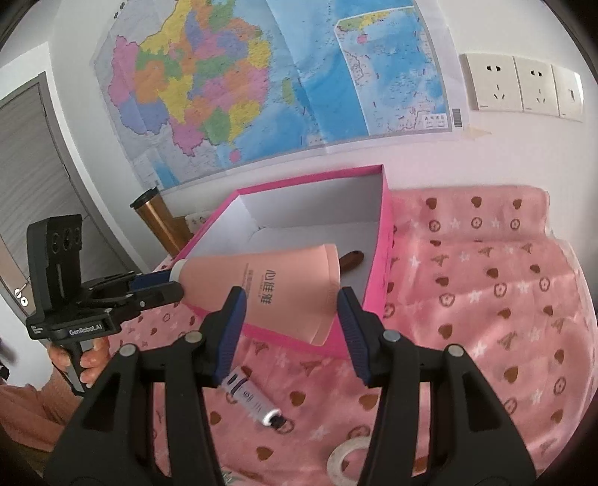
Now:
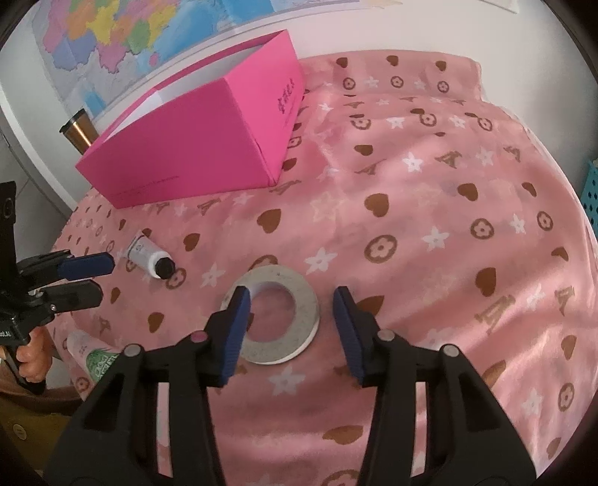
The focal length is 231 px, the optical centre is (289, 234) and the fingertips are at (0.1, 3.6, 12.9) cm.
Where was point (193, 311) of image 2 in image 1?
[301, 454]
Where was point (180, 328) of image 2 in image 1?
[290, 463]
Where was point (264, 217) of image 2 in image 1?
[365, 399]
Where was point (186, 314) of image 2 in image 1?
[295, 454]
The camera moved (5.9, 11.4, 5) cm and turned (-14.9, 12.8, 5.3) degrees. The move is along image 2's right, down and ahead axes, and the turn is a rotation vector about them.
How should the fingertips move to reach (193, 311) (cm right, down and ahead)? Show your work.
Match in image 1: (301, 454)
Lens distortion: too large to triangulate
Depth: about 14.7 cm
Right of the camera: about -6.9 cm
Down from the camera: about 5.5 cm
From the fingertips = (right, down, depth) - fingertips = (-6.9, 5.5, 14.7) - (0.1, 3.6, 12.9) = (-7.0, 1.9, 1.8) cm
Is that point where the fingertips would close? no
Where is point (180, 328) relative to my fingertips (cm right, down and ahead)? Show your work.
Match in image 1: (290, 463)
Lens distortion: too large to triangulate
Depth: about 14.2 cm
Right of the camera: about -7.8 cm
Down from the camera: about 6.7 cm
From the fingertips = (right, down, depth) - fingertips = (-7.8, 6.7, 14.2) - (0.1, 3.6, 12.9) = (-7.9, 3.1, 1.3) cm
Is that point where the fingertips would close? no
